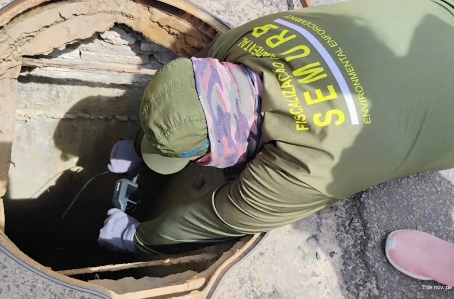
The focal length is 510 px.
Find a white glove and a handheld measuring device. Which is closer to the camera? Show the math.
White glove: pixel (118, 231), depth ~ 134.3 cm
Handheld measuring device: pixel (127, 196), depth ~ 150.3 cm
Depths: 134.3 < 150.3
Closer to the camera: white glove
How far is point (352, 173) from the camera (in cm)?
103.2
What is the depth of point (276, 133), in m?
1.01
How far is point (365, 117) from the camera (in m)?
1.00
